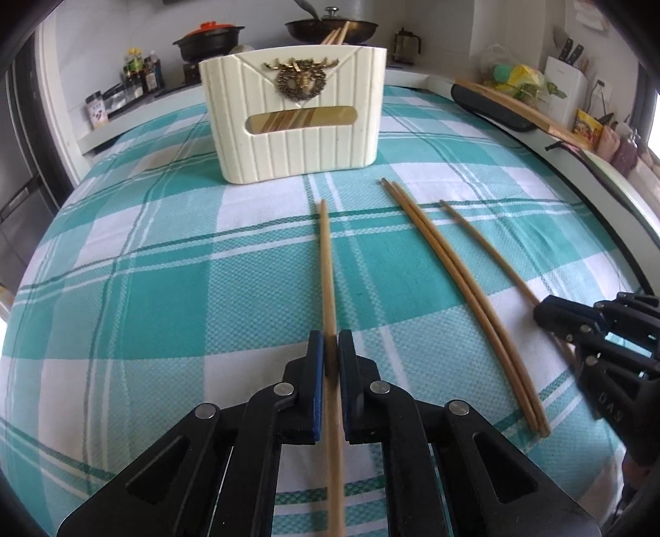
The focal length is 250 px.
Input: Pixel [260, 179] vs pixel [266, 301], which is nearer the lens?
Output: pixel [266, 301]
Input: What distance is pixel [209, 83] from the camera at in inches? Number only.
Output: 5.7
Input: Tell me which of pixel [298, 456] and pixel [532, 331] sits nearer to the lens.
Output: pixel [298, 456]
Input: Distance of pixel [482, 248] from the lens in inches? Number only.
Output: 6.8
Input: camera to pixel [484, 112] distance pls
Answer in inches. Number only.
Output: 15.6
Input: From pixel [260, 179], how far is pixel [266, 301] in inches? Number only.
Output: 5.3
